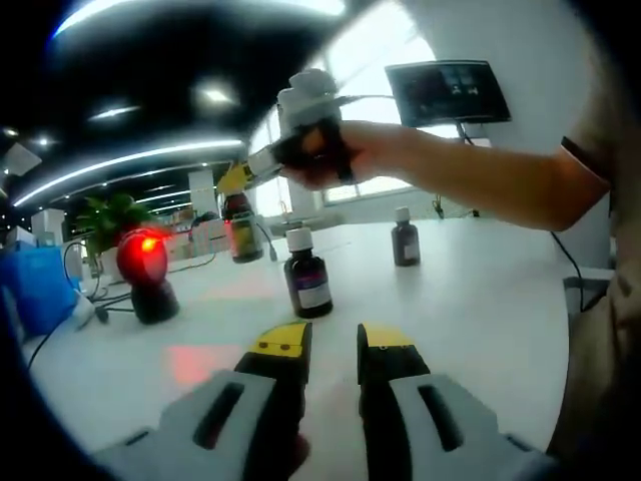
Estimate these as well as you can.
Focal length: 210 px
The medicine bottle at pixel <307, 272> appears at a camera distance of 0.221 meters.
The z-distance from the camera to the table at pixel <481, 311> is 0.159 meters.
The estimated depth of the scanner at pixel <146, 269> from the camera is 0.221 meters.
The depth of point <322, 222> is 2.504 meters.
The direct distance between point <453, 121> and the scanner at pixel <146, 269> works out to 1.136 meters.
